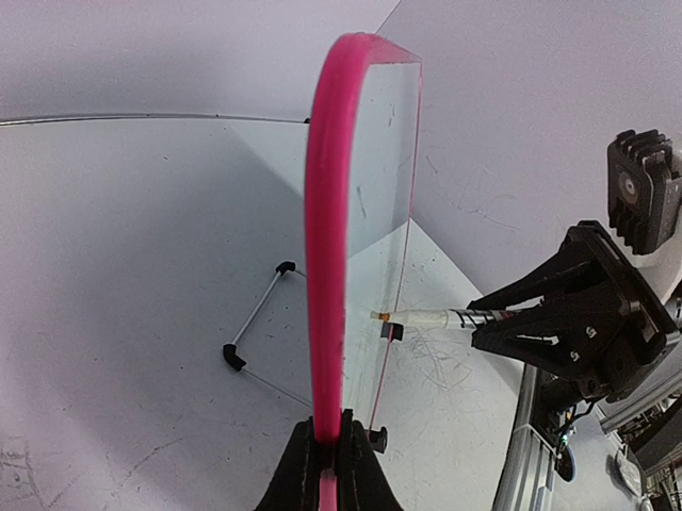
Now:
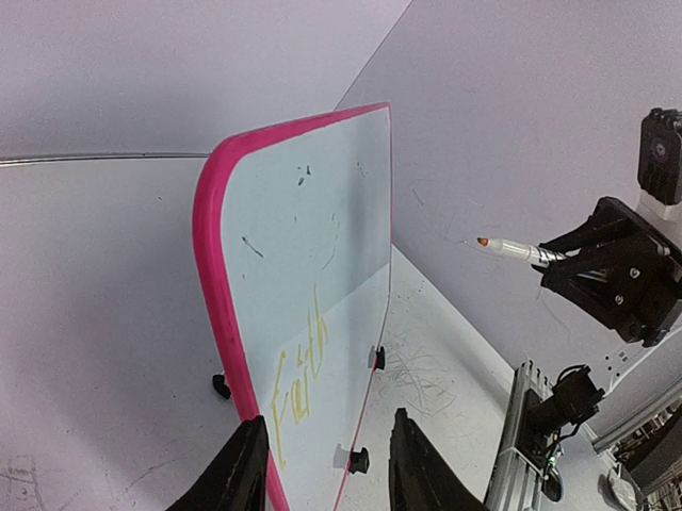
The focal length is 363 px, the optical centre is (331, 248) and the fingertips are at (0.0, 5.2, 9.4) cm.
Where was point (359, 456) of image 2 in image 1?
[378, 435]
